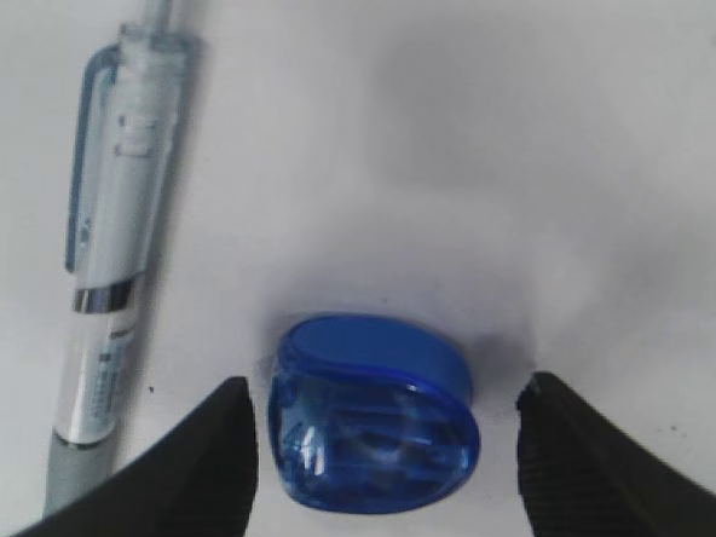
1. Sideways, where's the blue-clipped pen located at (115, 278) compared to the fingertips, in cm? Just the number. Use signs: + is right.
-4.8
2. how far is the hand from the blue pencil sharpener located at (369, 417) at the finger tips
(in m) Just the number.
0.013
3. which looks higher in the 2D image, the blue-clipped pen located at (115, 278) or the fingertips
the blue-clipped pen located at (115, 278)
